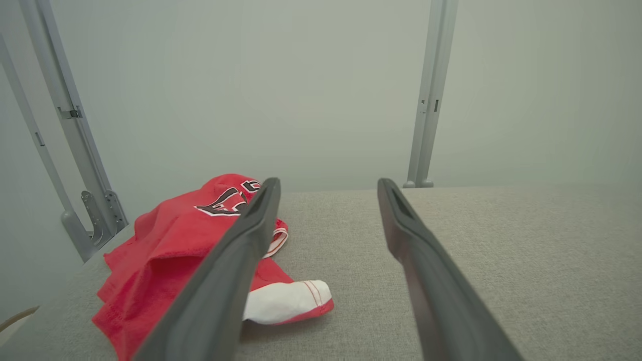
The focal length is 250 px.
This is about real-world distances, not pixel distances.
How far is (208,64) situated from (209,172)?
0.313 metres

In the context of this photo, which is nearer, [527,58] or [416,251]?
[416,251]

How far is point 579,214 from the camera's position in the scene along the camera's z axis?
1.281ft

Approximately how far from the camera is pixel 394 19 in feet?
2.042

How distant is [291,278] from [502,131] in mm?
820

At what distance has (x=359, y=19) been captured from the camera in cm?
61.8

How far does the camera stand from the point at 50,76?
1.991 ft

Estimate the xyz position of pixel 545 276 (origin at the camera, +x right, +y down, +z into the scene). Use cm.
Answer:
(26.0, 12.1, 27.2)

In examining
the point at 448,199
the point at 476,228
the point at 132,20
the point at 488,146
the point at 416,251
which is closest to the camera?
the point at 416,251

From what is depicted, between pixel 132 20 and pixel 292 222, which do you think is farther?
pixel 132 20

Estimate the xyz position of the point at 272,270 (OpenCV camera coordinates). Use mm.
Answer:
(-56, 114, 282)

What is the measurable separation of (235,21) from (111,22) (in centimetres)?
31.1

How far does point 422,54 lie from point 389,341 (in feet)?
2.235

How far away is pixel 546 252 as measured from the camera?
1.000ft

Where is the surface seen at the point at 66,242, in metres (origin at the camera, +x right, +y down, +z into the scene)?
(-0.675, 0.189, 0.618)

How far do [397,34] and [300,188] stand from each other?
0.522 meters

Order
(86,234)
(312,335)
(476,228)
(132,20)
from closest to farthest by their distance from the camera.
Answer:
(312,335) < (476,228) < (132,20) < (86,234)

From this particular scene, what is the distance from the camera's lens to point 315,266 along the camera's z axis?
294 mm

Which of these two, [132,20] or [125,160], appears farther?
[125,160]

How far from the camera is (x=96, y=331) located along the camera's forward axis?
0.741ft

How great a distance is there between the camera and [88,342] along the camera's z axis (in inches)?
8.53

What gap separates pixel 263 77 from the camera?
662 mm

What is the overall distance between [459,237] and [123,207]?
3.175 ft
